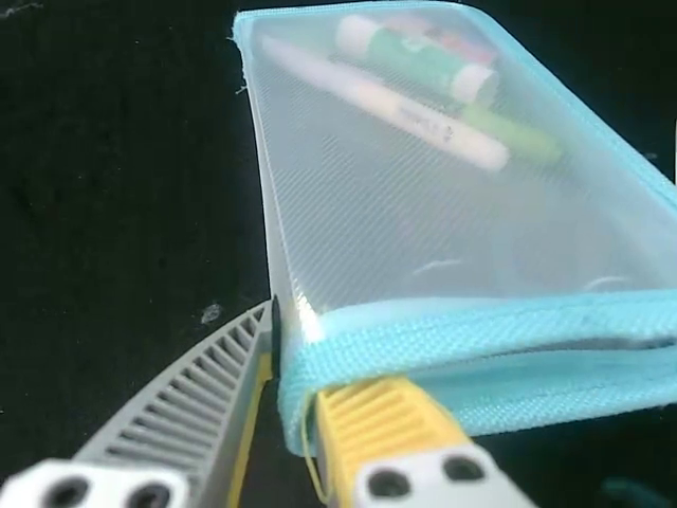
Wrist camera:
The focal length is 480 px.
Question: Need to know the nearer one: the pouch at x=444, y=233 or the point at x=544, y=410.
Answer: The point at x=544, y=410.

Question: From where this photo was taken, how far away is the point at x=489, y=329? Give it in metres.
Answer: 0.112 meters.

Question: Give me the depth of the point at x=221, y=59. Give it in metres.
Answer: 0.257 meters.

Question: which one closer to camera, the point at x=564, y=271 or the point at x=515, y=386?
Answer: The point at x=515, y=386.

